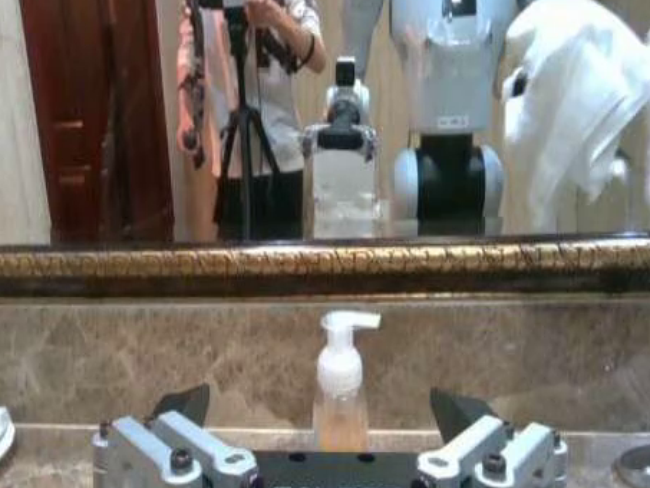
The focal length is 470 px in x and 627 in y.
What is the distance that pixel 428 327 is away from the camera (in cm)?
54.1

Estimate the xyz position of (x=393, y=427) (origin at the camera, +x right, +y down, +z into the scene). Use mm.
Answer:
(81, 164, 566)

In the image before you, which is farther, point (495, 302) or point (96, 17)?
point (96, 17)

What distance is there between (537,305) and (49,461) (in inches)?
22.46

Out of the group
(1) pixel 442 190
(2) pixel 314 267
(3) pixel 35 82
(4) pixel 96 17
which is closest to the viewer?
(2) pixel 314 267

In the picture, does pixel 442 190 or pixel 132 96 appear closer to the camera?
pixel 442 190

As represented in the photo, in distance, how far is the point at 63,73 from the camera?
179.5 cm

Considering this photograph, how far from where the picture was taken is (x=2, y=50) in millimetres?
1014

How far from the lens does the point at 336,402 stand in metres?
0.364

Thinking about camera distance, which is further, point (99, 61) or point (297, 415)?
point (99, 61)

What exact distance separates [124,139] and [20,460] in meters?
1.512

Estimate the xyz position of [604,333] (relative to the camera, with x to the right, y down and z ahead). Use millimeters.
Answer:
(309, 75, 536)

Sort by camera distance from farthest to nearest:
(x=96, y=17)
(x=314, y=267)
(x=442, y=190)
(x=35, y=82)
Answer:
1. (x=96, y=17)
2. (x=35, y=82)
3. (x=442, y=190)
4. (x=314, y=267)

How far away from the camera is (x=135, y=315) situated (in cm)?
54.2

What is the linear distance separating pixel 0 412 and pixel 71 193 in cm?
151.2

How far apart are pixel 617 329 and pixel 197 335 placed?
47.4 cm

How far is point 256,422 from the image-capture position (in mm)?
566

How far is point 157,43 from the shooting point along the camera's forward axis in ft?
5.927

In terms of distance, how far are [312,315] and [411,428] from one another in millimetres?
160

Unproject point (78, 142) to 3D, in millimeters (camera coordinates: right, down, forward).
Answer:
(-1012, -311, 1853)

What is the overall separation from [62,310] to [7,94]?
28.27 inches

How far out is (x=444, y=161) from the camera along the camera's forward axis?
0.749 m

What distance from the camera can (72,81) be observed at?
70.92 inches
